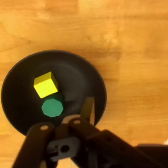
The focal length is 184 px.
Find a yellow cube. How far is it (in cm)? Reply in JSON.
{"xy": [47, 87], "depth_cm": 32.2}
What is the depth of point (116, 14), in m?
0.333
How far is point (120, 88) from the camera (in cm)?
39.0
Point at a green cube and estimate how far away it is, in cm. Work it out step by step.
Pixel: (52, 108)
Edges: (52, 94), (52, 117)
Size in pixels = 117 - 94 = 23 px
Actual size: about 4.5 cm
Depth = focal length * actual size / size in pixels = 184 * 4.5 / 23 = 36.0 cm
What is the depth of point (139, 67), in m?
0.379
